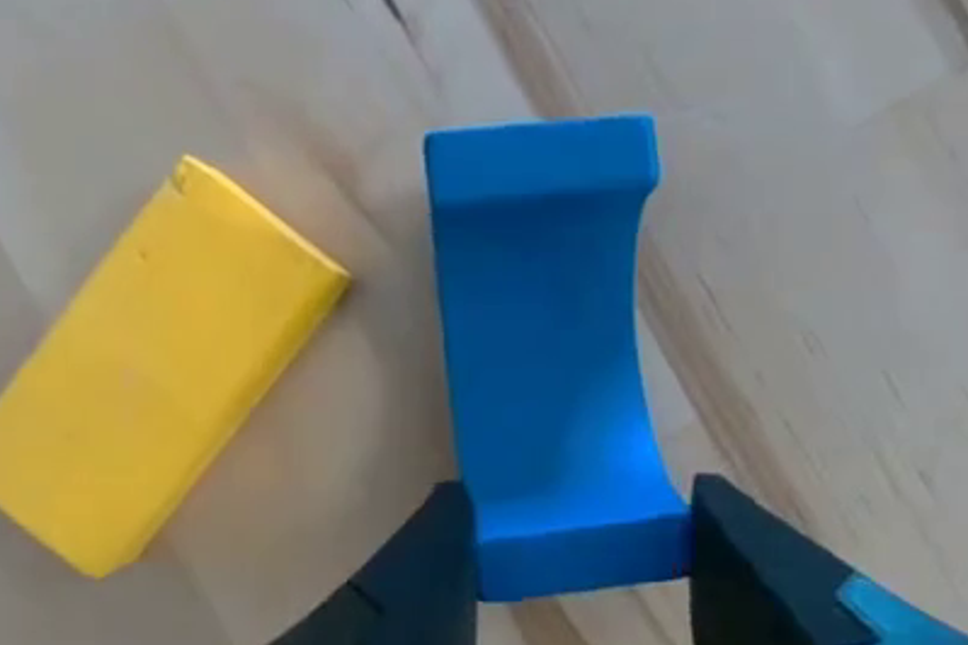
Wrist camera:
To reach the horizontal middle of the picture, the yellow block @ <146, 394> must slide right.
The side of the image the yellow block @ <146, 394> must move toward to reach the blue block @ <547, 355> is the right.
